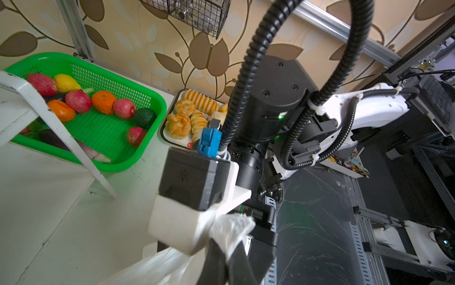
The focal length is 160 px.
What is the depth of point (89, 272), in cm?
34.0
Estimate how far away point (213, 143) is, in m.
0.094
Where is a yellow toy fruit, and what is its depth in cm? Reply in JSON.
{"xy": [67, 84], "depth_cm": 46.7}
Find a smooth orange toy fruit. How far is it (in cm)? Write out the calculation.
Position in the image: (103, 99)
Edges: (101, 112), (105, 91)
Apparent size = sqrt((105 - 101)^2 + (112 - 91)^2) = 21 px
Physical size: about 6.3 cm
Depth = focal length * physical size / apparent size = 160 * 6.3 / 21 = 48.0 cm
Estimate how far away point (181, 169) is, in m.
0.078
